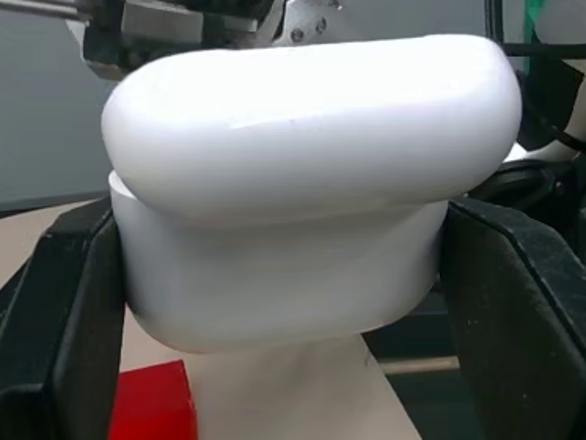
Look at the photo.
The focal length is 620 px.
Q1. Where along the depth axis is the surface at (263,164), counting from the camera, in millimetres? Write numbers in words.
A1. sixty-nine millimetres

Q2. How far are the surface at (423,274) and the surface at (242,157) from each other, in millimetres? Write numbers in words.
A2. forty millimetres

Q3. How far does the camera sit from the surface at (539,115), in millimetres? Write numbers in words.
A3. three hundred forty-two millimetres

